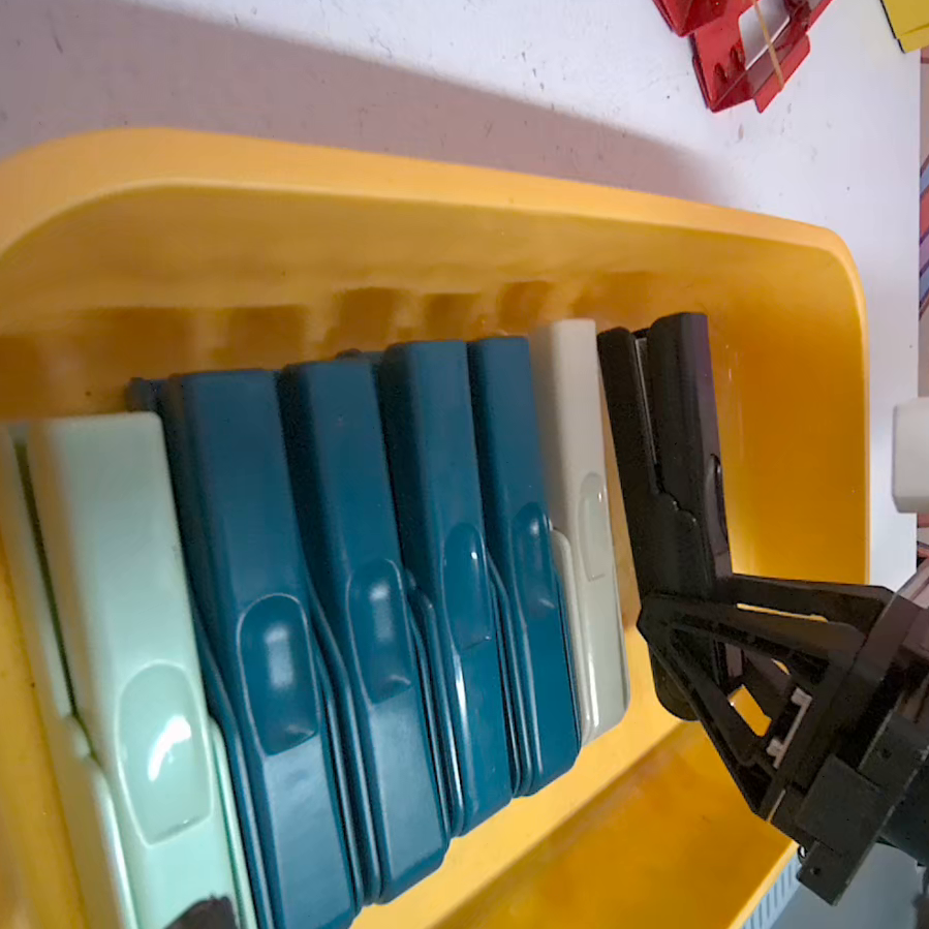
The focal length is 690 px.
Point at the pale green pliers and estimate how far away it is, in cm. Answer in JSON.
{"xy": [116, 604], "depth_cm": 13.4}
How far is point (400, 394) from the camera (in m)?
0.182
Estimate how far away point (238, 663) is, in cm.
15.5
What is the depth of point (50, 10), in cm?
14.8
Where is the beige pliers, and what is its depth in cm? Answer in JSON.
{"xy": [578, 476], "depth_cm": 23.1}
